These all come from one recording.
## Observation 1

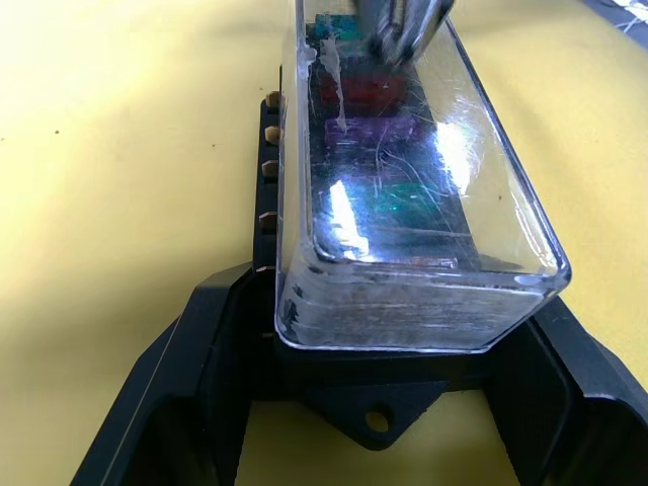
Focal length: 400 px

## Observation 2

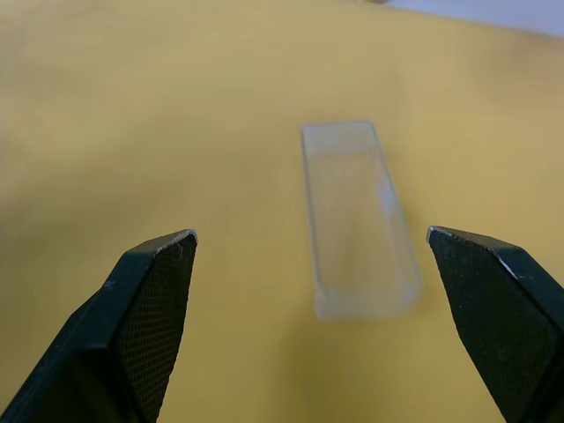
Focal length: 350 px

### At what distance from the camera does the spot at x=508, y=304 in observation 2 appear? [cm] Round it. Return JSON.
{"value_cm": 7}

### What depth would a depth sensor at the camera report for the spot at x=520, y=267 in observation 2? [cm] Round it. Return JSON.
{"value_cm": 7}

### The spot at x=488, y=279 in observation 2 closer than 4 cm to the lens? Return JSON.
{"value": false}

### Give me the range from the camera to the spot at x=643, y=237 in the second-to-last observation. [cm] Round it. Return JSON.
{"value_cm": 11}

